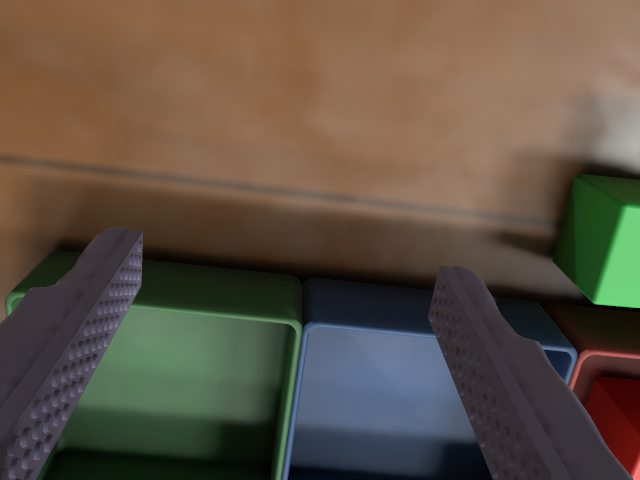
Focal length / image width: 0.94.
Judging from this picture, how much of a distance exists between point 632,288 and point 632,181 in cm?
5.3

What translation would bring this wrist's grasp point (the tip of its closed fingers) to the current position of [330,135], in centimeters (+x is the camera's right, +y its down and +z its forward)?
(1.3, -5.6, 9.8)

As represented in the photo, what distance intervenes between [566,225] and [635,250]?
4.1cm

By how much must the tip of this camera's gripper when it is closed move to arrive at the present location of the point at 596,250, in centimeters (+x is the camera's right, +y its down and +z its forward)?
(12.3, -0.5, 8.4)

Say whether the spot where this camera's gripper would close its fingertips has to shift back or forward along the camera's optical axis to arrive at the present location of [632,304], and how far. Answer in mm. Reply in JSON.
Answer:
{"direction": "forward", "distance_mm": 83}

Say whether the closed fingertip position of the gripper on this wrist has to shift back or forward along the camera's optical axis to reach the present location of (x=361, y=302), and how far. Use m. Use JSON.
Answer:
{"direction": "forward", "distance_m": 0.103}

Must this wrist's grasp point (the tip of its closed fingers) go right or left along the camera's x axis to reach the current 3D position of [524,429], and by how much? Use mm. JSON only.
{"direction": "right", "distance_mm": 44}

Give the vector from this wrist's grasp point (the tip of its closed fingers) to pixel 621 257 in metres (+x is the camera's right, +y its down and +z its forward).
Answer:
(0.130, -0.003, 0.075)

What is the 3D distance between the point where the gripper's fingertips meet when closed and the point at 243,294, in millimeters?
99

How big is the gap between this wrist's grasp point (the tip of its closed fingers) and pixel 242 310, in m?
0.087

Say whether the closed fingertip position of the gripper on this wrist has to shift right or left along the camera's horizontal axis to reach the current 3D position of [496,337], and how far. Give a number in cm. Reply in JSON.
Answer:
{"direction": "right", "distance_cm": 4.7}

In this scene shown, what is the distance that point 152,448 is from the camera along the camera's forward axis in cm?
32.2

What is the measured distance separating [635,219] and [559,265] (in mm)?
51

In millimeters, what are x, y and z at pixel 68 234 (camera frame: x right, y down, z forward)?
(-116, -3, 278)

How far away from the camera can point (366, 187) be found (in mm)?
275

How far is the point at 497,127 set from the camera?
0.876ft

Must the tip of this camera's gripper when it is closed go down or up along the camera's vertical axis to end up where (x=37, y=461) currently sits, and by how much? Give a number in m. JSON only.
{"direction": "down", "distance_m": 0.027}

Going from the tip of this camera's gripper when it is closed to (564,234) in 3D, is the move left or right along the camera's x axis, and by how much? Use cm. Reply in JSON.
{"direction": "right", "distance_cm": 12.2}

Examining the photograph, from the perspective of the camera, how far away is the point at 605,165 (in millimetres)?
275

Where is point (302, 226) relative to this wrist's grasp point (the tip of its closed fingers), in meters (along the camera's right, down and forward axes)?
(0.000, -0.016, 0.113)
